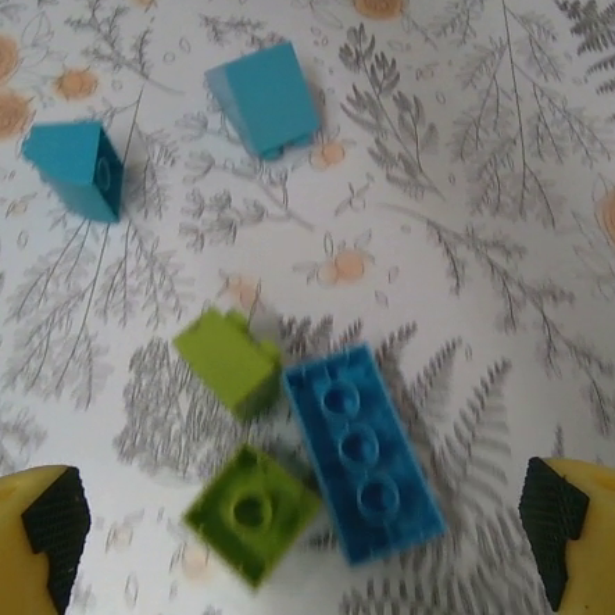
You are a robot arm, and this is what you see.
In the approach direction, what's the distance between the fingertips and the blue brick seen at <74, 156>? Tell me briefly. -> Approx. 14.6 cm.
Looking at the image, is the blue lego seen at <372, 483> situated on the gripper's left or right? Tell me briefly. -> The blue lego seen at <372, 483>? right.
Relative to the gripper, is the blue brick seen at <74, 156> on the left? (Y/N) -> Y.
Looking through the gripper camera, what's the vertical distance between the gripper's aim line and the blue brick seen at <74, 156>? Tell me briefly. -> 2.6 cm up relative to the gripper axis.
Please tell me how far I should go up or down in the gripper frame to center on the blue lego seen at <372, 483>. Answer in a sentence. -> Move the gripper 5.8 cm down.
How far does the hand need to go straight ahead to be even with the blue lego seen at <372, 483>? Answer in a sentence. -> It's 5.8 cm.
